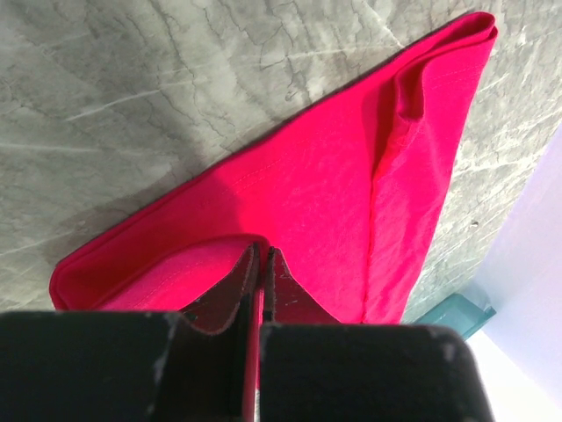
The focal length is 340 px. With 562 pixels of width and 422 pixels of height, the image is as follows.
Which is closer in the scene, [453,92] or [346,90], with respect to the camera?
[346,90]

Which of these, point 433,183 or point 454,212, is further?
point 454,212

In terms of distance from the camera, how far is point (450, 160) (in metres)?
0.26

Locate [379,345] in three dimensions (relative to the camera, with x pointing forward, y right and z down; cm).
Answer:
(3.2, 0.9, 1.2)

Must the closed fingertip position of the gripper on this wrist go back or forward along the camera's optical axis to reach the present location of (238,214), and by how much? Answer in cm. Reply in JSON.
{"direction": "forward", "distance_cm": 3.5}

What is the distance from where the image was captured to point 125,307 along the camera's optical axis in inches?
6.77

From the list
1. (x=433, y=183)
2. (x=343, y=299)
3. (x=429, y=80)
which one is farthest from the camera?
(x=343, y=299)

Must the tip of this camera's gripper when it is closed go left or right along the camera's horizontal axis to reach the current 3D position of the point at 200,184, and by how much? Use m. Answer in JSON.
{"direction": "left", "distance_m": 0.030}

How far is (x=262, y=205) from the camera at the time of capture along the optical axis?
0.628 ft

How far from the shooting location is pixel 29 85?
9.9 cm

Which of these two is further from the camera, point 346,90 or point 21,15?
point 346,90

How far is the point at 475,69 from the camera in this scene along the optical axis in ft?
0.60

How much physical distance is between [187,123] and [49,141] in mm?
47

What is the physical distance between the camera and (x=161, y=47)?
11.1 centimetres

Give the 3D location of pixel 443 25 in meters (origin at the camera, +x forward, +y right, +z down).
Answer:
(0.170, 0.081, -0.094)

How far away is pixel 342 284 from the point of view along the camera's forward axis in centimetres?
34.5

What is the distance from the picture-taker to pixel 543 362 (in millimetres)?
746

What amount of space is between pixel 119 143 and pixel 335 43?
9.6cm

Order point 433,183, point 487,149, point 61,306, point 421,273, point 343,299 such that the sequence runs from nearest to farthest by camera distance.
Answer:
point 61,306 < point 433,183 < point 487,149 < point 343,299 < point 421,273

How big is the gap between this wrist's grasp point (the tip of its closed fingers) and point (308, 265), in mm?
132

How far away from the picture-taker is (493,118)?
27.2 cm

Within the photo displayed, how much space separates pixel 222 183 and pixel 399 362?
14.0 centimetres

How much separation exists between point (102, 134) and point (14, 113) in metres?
0.03

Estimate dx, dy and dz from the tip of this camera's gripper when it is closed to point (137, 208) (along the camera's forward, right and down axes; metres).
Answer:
(0.001, -0.057, -0.020)

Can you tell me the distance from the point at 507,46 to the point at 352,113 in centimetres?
12.4

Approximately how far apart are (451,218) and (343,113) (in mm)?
284

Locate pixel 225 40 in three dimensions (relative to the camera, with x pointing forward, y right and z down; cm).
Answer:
(12.0, -1.9, -6.0)
